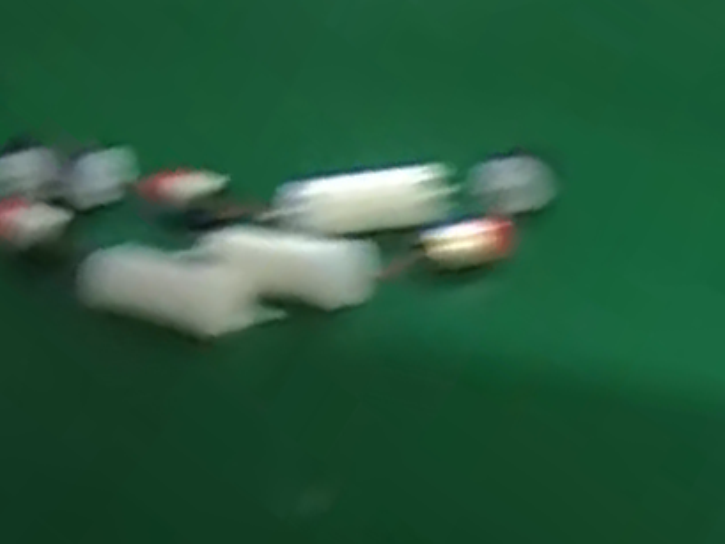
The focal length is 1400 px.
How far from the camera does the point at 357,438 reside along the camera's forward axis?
1.654 feet

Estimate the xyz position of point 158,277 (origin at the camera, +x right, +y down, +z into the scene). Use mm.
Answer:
(-67, 2, 467)

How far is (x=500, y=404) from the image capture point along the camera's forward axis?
1.725 ft

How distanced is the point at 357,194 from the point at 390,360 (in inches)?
2.39

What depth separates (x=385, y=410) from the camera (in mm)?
506

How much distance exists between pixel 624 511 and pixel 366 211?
16.7cm

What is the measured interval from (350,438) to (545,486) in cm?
8.8

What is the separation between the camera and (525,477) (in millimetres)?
538

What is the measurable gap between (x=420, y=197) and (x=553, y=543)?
0.504 feet

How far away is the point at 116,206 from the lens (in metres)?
0.519

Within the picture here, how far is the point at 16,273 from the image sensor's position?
0.513 metres

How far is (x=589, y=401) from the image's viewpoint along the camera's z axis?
0.539m

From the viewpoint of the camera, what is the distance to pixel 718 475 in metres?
0.557

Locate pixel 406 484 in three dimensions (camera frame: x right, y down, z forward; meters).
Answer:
(0.017, 0.080, 0.522)

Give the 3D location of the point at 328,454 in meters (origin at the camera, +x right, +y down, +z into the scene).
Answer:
(-0.012, 0.066, 0.503)

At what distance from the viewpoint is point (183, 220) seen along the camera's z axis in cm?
50.4

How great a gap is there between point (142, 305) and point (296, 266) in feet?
0.174

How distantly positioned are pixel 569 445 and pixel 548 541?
0.040 m
